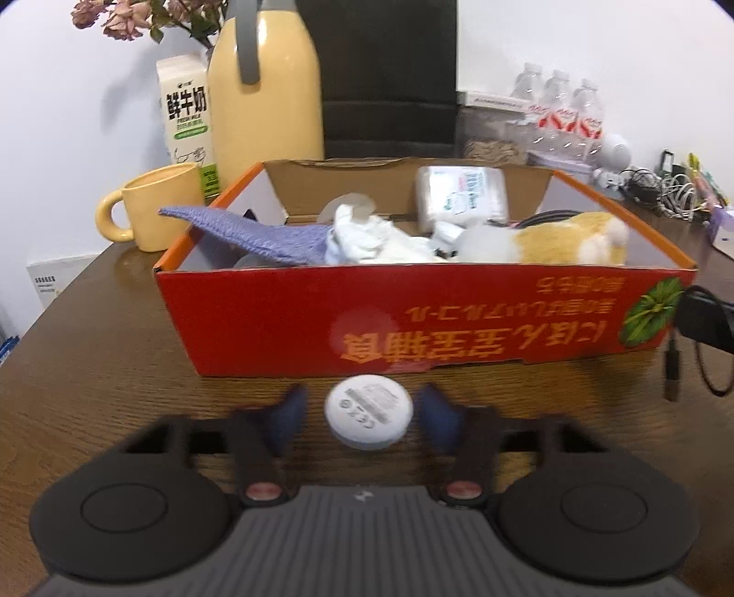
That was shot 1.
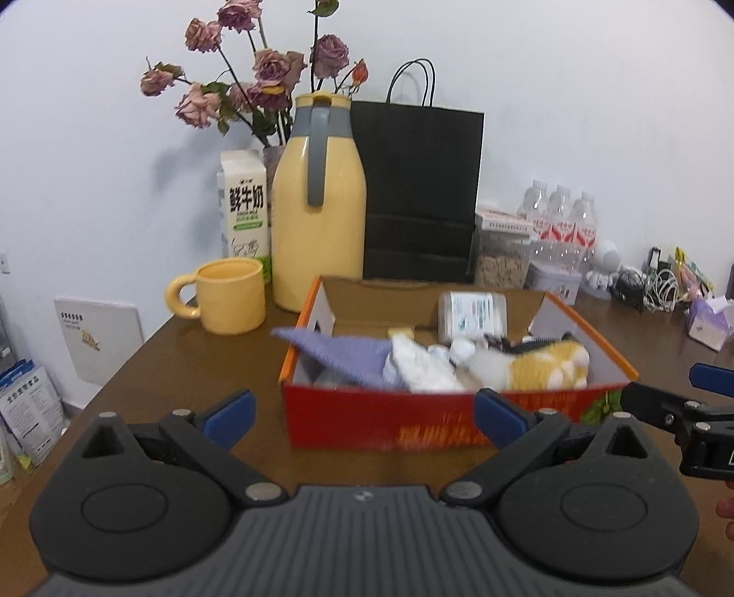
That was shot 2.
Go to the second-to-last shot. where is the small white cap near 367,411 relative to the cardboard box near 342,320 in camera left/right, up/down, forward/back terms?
1.1 cm right, 4.2 cm down, 0.1 cm back
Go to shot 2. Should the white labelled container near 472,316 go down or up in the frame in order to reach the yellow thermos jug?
up
